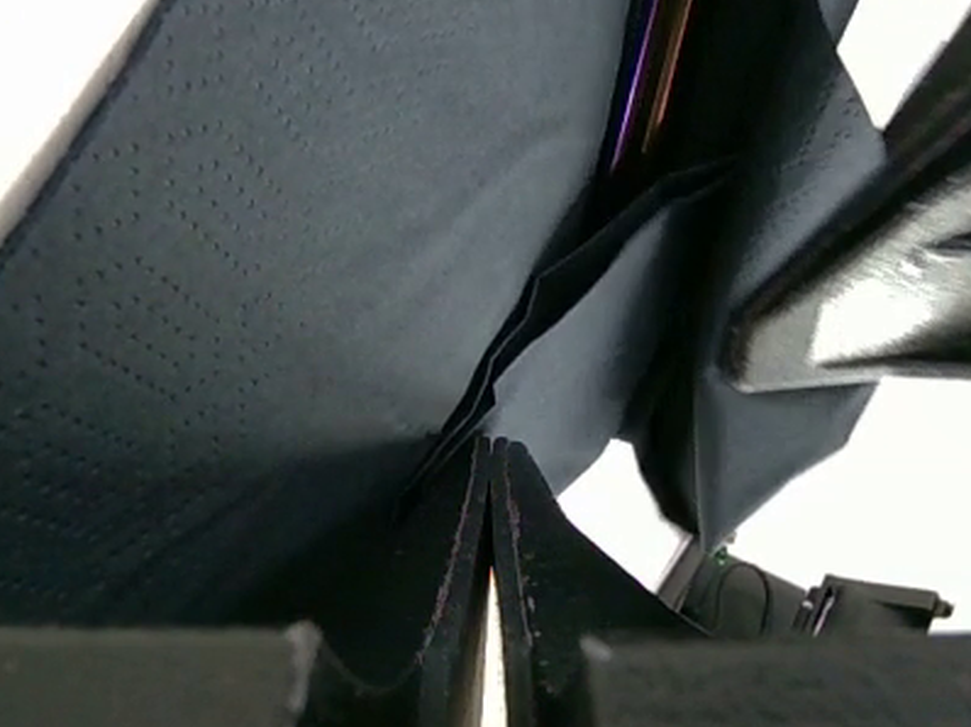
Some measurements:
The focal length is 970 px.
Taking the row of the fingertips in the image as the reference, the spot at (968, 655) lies below it.
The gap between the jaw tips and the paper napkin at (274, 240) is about 6.6 centimetres.
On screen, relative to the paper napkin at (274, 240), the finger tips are lower.
